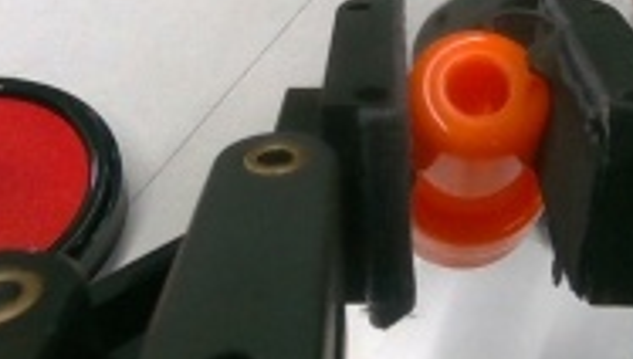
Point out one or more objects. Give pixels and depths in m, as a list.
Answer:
- orange stamp [478, 137]: 0.096 m

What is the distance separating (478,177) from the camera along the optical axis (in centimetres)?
10.0

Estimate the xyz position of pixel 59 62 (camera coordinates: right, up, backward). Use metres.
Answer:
(-0.072, 0.034, -0.218)

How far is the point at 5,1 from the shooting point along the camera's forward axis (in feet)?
0.760

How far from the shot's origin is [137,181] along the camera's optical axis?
19.5 centimetres

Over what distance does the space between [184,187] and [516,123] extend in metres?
0.115

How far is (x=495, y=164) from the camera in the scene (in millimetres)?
98

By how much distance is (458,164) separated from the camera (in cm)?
9.9

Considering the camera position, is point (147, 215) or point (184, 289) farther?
point (147, 215)

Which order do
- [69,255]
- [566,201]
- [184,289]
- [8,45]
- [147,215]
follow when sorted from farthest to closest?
[8,45] → [147,215] → [69,255] → [566,201] → [184,289]

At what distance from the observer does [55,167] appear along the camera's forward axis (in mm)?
181

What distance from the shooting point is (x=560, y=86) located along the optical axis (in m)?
0.091

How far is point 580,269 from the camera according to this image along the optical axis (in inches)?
3.30

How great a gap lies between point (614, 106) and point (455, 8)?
83mm

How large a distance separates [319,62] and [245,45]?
0.023m

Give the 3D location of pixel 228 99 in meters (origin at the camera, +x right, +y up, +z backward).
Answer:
(-0.024, 0.023, -0.211)

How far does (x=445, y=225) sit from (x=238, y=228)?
0.045 m

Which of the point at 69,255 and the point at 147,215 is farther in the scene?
the point at 147,215
